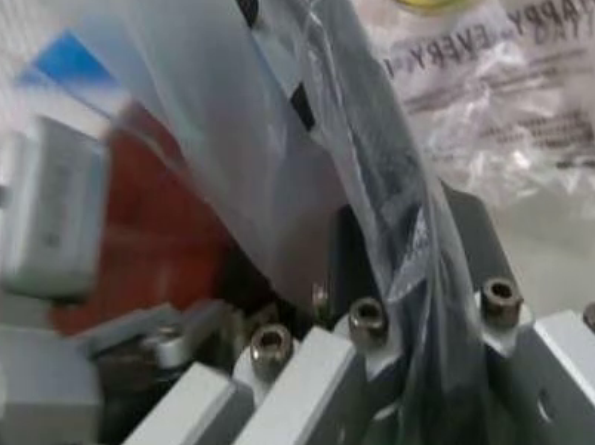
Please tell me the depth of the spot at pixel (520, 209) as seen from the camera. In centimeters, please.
36.6 centimeters
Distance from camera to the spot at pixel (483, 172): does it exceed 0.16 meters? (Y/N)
Y
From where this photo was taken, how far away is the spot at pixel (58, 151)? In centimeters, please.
15.9 centimeters
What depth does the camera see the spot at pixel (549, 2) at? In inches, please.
12.4 inches
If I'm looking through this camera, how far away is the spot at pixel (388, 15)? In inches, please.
15.6 inches
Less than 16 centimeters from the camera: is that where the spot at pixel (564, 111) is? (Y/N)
N
